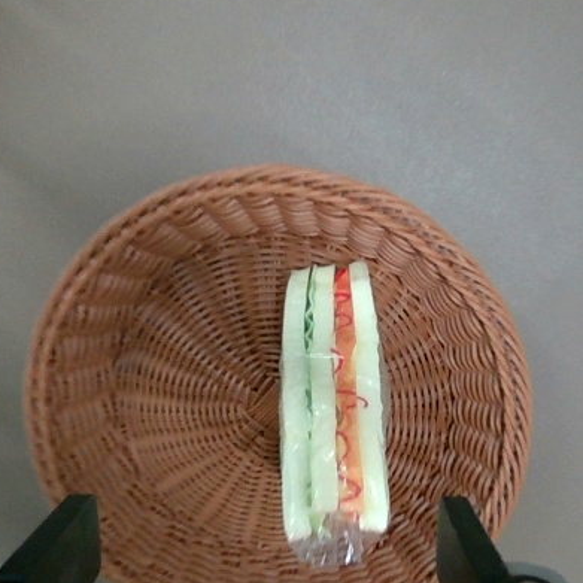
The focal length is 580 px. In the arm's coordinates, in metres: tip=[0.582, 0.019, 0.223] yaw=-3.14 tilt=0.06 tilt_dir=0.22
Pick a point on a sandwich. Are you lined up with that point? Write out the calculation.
Sandwich: at (337, 401)
Where the gripper would land: (303, 379)
Offset right in the image ≈ 0.017 m
Offset up in the image ≈ -0.009 m
Image right, in the arm's axes = (cos(yaw), sin(yaw)) = (cos(-3.14), sin(-3.14)) = (-1.000, -0.002)
Image up, in the arm's axes = (-sin(yaw), cos(yaw)) = (0.002, -1.000)
Move = offset right · image right + offset up · image up = 0.017 · (-1.000, -0.002) + (-0.009) · (0.002, -1.000) = (-0.017, 0.009) m
Goal = tip + move = (0.582, 0.019) + (-0.017, 0.009) = (0.565, 0.028) m
Distance to move = √((-0.017)² + 0.009²) = 0.019 m
Lined up (within 0.02 m)? 0.019 < 0.02, so yes
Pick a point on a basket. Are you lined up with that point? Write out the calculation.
Basket: at (133, 401)
Where the gripper would land: (303, 379)
Offset right in the image ≈ -0.117 m
Offset up in the image ≈ -0.039 m
Image right, in the arm's axes = (cos(yaw), sin(yaw)) = (cos(-3.14), sin(-3.14)) = (-1.000, -0.002)
Image up, in the arm's axes = (-sin(yaw), cos(yaw)) = (0.002, -1.000)
Move = offset right · image right + offset up · image up = -0.117 · (-1.000, -0.002) + (-0.039) · (0.002, -1.000) = (0.117, 0.039) m
Goal = tip + move = (0.582, 0.019) + (0.117, 0.039) = (0.699, 0.058) m
Distance to move = √(0.117² + 0.039²) = 0.123 m
Lined up (within 0.02 m)? 0.123 ≥ 0.02, so no
